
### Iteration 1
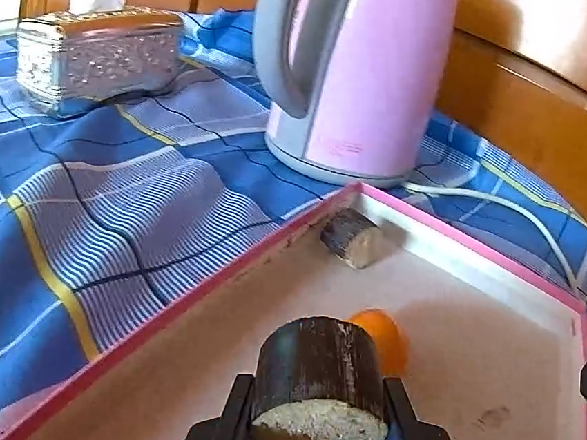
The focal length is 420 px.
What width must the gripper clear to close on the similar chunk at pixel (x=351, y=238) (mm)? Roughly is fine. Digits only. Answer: 39

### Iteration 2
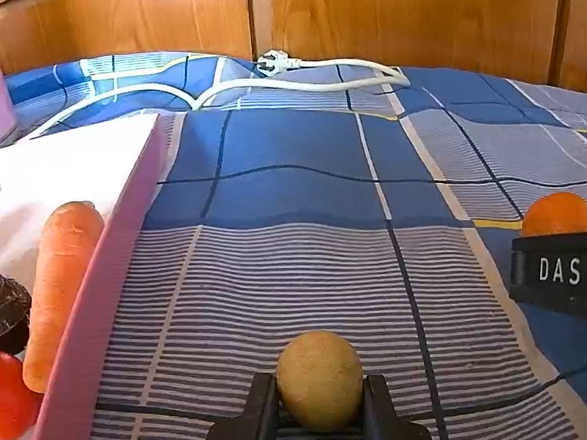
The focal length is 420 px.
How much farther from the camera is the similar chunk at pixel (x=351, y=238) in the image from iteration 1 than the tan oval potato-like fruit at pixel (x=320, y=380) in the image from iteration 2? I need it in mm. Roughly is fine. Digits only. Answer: 135
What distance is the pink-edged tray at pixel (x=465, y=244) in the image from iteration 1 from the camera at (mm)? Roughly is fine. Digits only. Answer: 279
